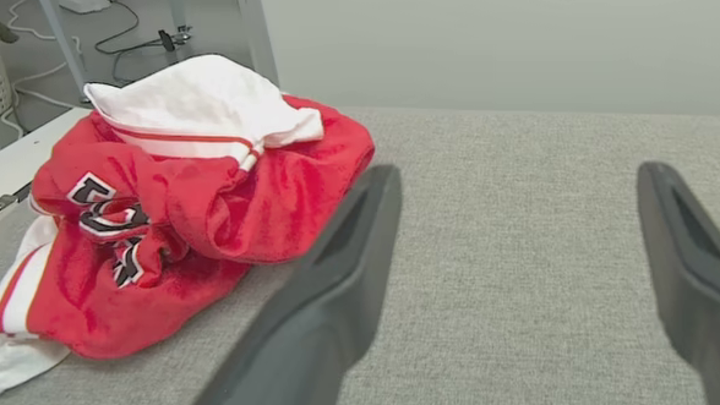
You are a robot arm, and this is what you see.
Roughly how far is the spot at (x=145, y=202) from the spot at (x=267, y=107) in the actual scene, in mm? approx. 96 millimetres
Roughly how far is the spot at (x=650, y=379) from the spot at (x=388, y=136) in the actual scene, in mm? approx. 250 millimetres
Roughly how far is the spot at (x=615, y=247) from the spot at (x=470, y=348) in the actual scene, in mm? approx. 98 millimetres
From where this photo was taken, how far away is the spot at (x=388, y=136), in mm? approx. 431 millimetres
